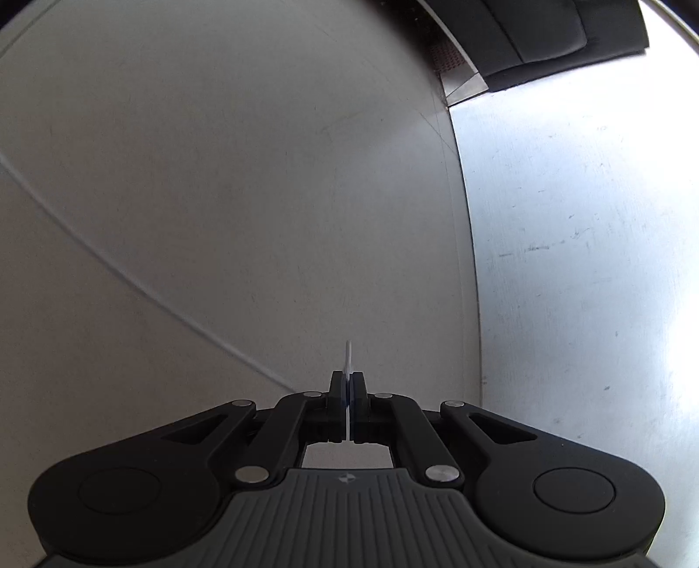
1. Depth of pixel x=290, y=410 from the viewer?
About 8.6 centimetres.
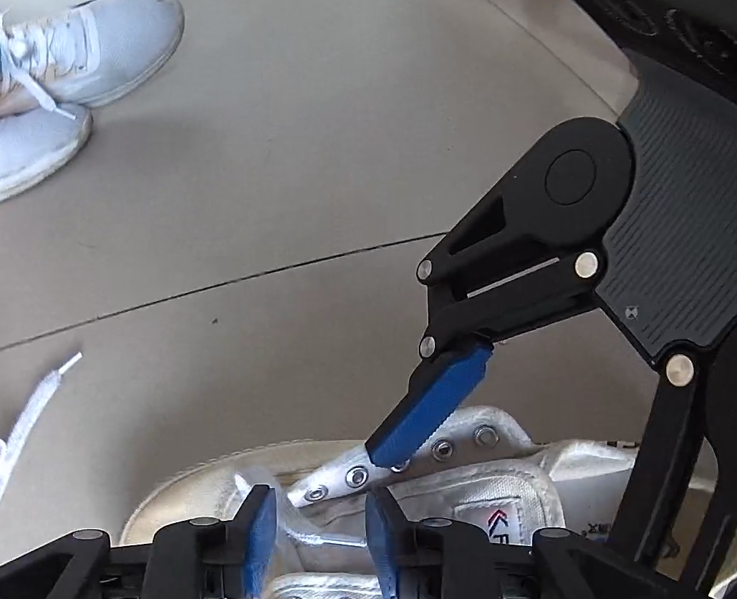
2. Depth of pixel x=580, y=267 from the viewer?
About 12.8 centimetres.
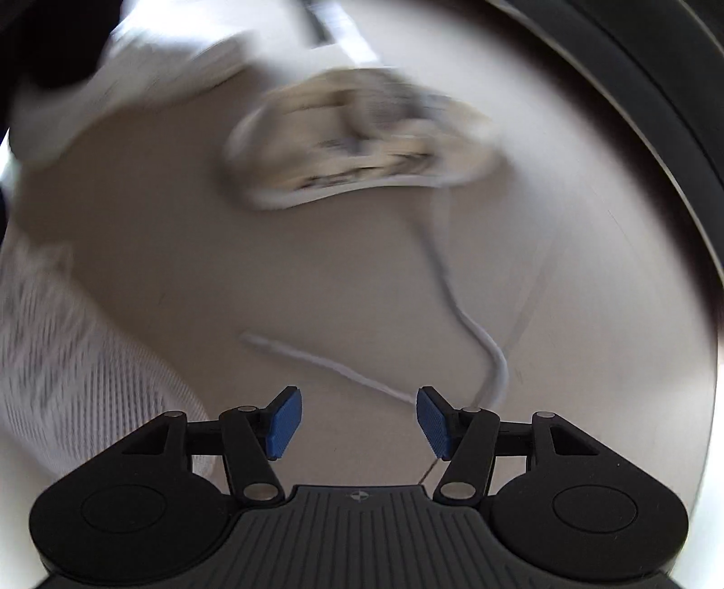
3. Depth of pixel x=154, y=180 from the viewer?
About 22.0 centimetres.
